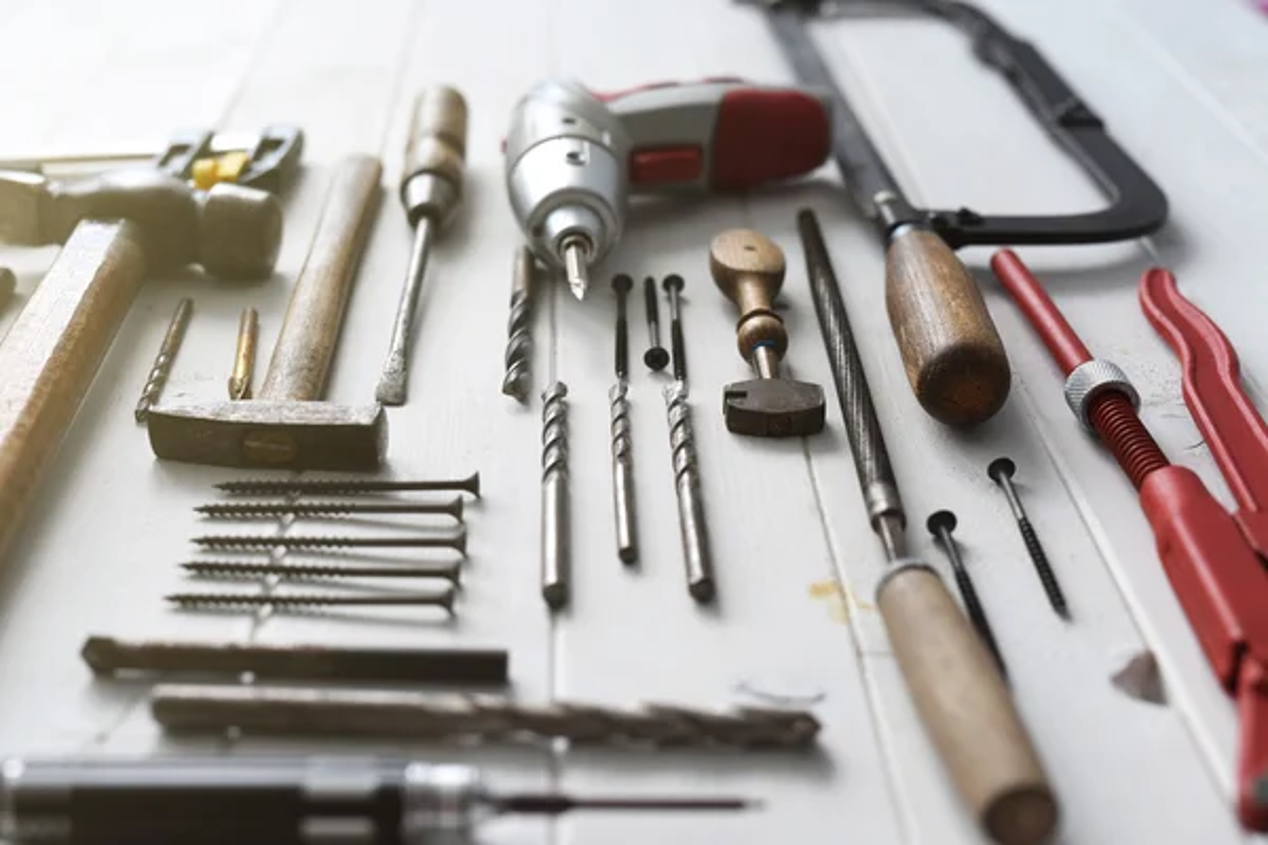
* **the cordless drill near 645,157 camera depth:** 90 centimetres
* **measured depth of the screwdriver near 425,216:** 88 centimetres
* **pixel 1045,554 distance from lens:** 70 centimetres
* **viewer distance to pixel 87,581:** 69 centimetres
